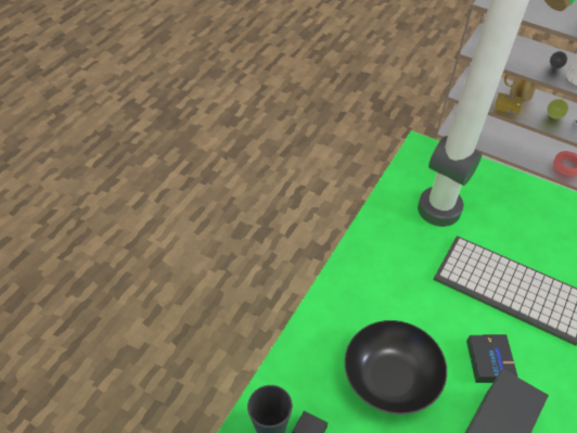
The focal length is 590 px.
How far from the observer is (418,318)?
1.14m

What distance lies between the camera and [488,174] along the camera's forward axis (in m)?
1.40

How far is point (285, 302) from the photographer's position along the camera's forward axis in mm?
2260

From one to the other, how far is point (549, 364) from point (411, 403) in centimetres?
29.0

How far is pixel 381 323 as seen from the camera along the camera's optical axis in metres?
1.08

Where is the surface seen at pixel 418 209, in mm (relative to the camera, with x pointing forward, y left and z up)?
(1319, -293, 14)

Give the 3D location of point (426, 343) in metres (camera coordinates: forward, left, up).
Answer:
(1.065, -0.256, -0.235)

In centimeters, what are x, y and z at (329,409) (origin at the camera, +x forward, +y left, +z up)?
(101.8, -7.2, -34.2)

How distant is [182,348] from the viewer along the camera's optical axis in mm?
2128

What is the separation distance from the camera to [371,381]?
1.05m

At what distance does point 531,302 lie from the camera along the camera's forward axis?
1147 mm

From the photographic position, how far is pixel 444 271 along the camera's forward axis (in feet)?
3.92

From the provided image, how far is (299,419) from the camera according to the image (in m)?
0.98

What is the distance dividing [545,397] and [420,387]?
212 mm
